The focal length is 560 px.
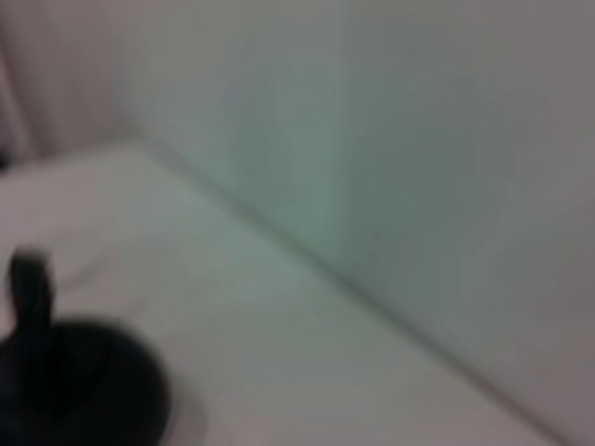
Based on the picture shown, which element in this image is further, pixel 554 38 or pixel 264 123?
pixel 264 123

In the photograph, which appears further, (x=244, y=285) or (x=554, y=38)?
(x=244, y=285)

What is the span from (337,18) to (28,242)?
364 millimetres

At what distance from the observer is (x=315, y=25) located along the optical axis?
1.307ft

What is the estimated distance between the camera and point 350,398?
1.267 ft

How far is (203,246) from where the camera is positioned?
1.744 feet

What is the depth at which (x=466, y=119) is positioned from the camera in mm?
334

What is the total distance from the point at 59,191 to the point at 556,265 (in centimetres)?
50.9

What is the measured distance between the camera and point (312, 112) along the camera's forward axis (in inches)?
17.24

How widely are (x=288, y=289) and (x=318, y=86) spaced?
17.0 cm

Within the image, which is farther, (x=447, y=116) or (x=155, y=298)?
(x=155, y=298)

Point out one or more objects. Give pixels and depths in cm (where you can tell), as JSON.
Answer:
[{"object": "teapot", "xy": [80, 395]}, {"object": "pale wall", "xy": [447, 139], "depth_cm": 35.1}]

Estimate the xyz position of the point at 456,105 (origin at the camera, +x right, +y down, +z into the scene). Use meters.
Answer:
(0.091, -0.071, 0.336)

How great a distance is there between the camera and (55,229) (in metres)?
0.559

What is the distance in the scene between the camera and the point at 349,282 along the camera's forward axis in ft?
1.580

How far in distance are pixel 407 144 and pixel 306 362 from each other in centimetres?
17.3

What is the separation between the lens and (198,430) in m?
0.367

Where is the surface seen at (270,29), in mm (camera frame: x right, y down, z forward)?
(-26, -151, 436)
